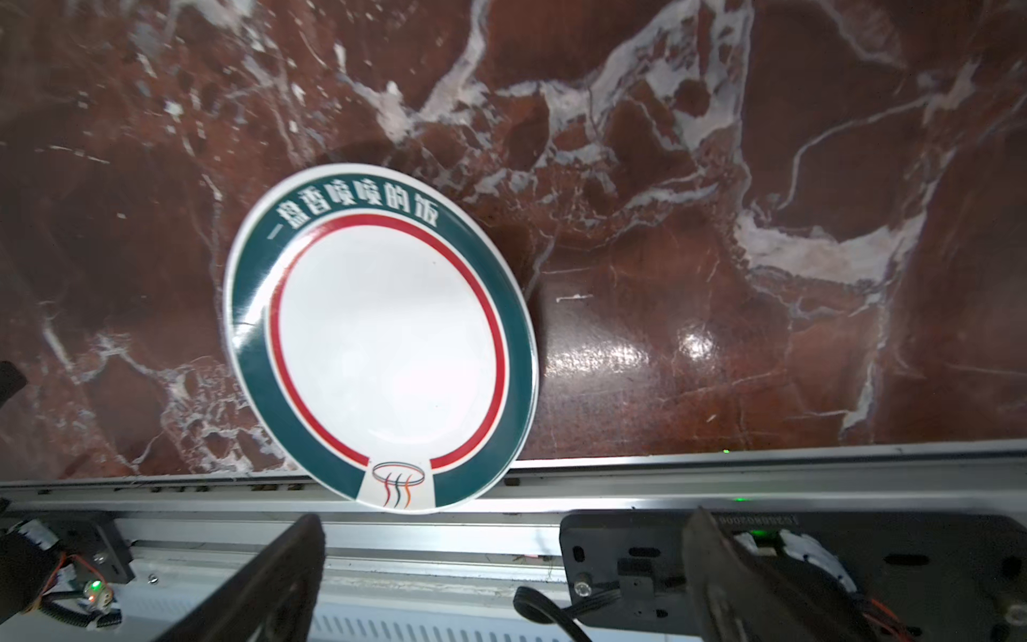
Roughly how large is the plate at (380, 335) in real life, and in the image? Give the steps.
Actual size ≈ 18.1 cm
Opposite edges: (278, 184), (483, 491)
Size in pixels = sqrt((483 - 278)^2 + (491 - 184)^2) = 369 px
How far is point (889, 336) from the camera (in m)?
0.149
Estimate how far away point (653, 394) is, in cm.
18.0
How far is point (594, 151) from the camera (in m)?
0.157
